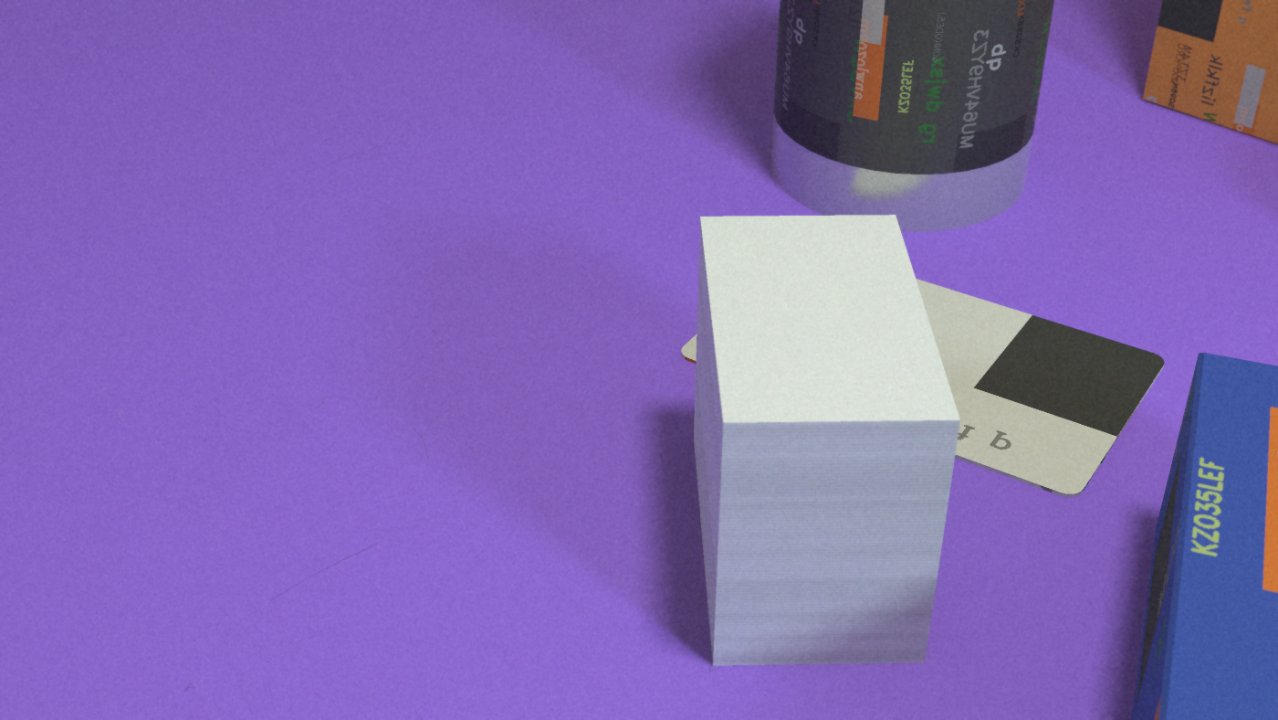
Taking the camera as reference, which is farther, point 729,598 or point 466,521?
point 466,521

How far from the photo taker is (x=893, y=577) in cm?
24.8

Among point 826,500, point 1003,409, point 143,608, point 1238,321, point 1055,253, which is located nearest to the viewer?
point 826,500

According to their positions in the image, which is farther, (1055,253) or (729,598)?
(1055,253)

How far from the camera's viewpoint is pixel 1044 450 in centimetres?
30.4

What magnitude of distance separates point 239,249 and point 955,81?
165 millimetres

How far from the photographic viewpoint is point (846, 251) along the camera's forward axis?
0.270 m

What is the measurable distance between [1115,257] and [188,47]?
264 mm

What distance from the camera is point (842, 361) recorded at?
0.243 meters

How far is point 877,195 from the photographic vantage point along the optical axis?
36.9 centimetres

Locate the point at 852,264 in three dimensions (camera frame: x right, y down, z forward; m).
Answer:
(0.036, -0.016, 0.267)

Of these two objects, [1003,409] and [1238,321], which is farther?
[1238,321]

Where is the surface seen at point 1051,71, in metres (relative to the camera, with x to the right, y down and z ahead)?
(0.115, -0.080, 0.447)

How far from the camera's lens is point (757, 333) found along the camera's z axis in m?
0.249

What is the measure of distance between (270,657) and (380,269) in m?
0.121

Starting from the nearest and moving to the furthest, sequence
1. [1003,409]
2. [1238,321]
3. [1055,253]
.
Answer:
[1003,409]
[1238,321]
[1055,253]

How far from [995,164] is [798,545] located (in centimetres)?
15.7

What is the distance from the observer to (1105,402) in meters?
0.316

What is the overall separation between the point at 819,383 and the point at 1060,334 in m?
0.116

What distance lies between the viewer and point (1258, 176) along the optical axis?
0.396 meters

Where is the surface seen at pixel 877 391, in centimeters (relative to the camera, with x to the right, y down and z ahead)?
(3.5, 0.5, 23.7)

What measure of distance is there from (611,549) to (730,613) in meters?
0.036

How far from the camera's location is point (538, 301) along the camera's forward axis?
0.348m
